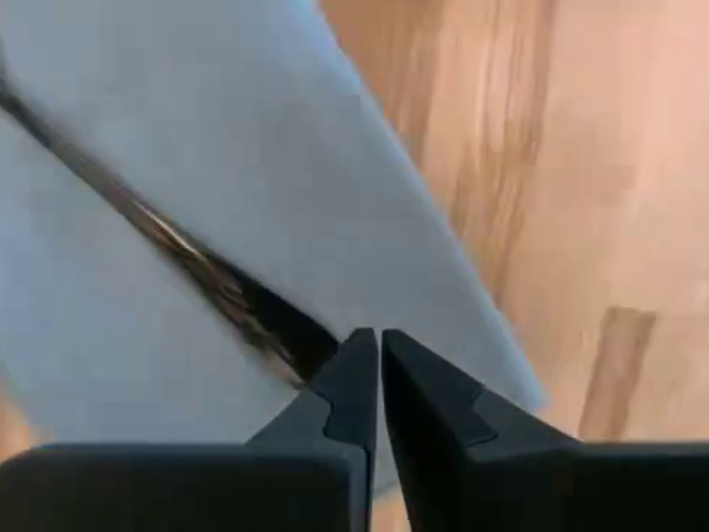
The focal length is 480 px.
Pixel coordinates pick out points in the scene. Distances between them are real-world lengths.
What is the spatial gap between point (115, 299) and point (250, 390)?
41mm

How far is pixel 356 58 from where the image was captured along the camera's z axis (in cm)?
11.3

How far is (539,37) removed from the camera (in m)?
0.113

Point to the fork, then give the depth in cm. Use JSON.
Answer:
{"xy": [102, 188], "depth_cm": 11.6}

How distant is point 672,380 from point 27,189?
170 millimetres

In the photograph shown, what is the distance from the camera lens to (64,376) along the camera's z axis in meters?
0.119

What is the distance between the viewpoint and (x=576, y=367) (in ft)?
0.405

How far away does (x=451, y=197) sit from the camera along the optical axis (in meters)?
0.118

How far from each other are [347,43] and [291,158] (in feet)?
0.099

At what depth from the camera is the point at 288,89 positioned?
0.374ft

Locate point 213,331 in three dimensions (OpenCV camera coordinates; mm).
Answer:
(-36, 17, 120)

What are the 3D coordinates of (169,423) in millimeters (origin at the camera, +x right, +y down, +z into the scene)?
(-48, 40, 120)

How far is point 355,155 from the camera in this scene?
0.116 m

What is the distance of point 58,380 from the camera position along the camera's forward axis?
0.119 metres

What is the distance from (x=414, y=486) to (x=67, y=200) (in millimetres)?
103
